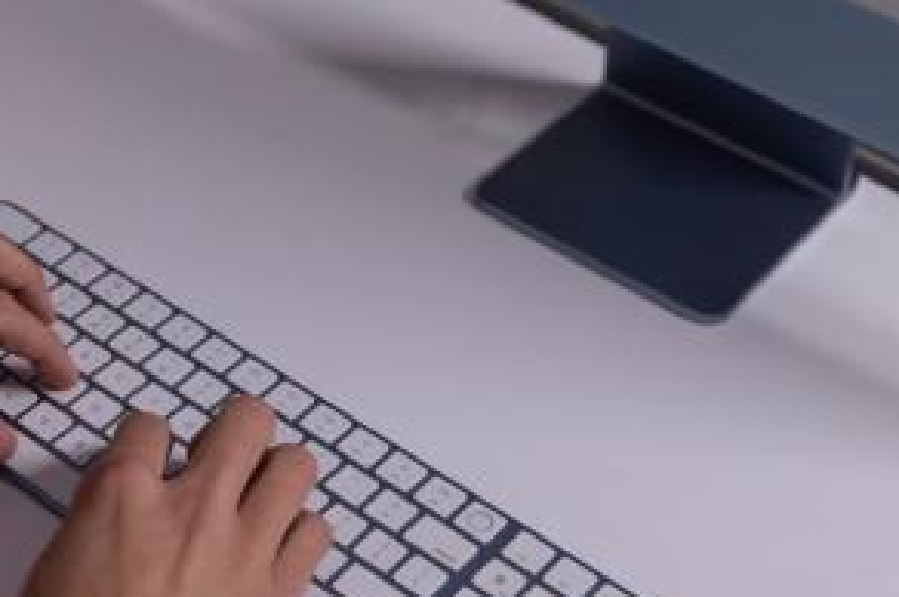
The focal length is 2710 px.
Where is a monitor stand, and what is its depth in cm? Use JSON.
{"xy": [675, 183], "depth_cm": 110.7}
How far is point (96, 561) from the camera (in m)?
0.91
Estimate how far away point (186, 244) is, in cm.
107.6
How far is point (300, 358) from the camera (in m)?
1.03
